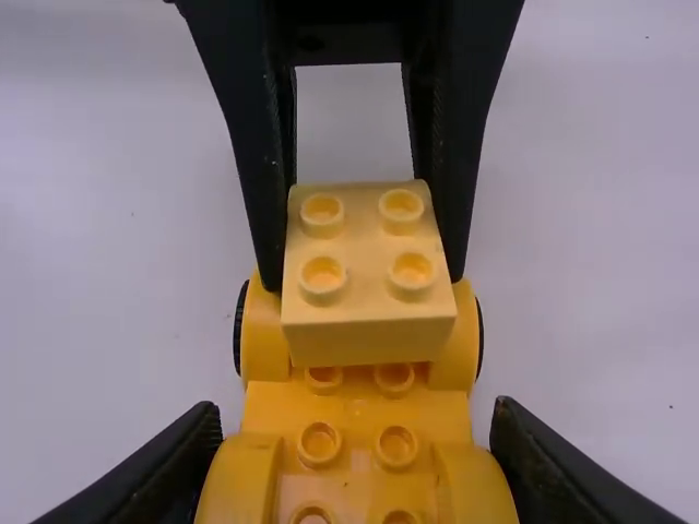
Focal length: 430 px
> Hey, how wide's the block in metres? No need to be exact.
0.03
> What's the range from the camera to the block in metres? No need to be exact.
0.09
